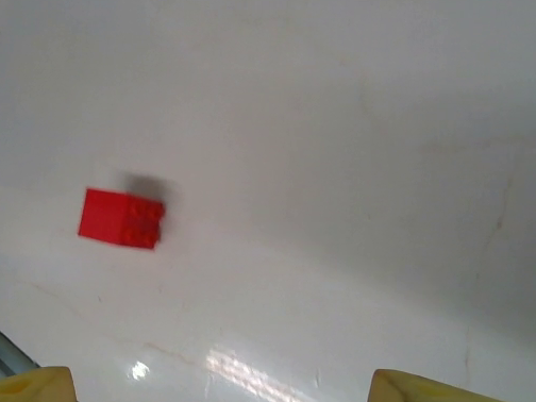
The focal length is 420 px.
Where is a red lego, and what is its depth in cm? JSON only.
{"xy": [120, 219], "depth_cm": 24.3}
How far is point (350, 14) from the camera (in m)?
0.21
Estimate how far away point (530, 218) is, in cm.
16.2
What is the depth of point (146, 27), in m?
0.29
